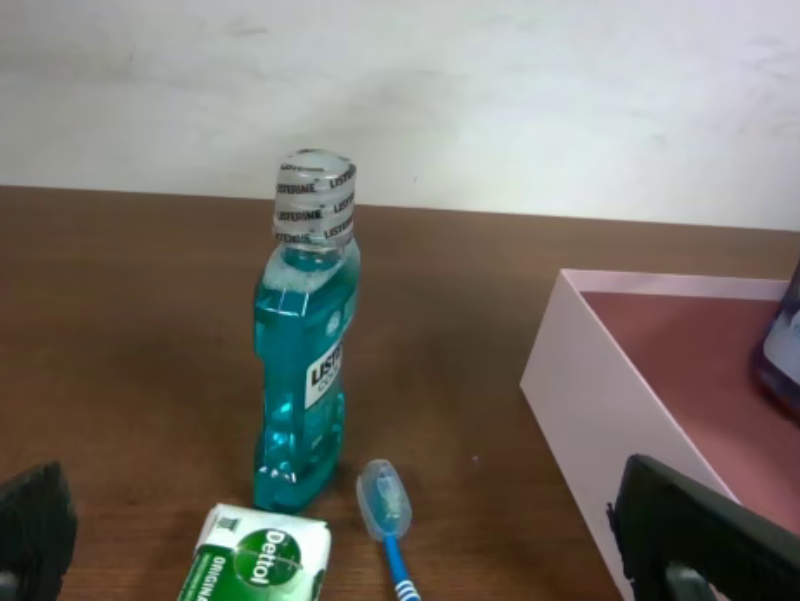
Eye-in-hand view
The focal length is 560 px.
* **fingertips nearer the toothbrush or the green-and-white soap pack:** green-and-white soap pack
* **remaining TCP advance to the teal mouthwash bottle at pixel (x=310, y=272) (centimetres):** 13
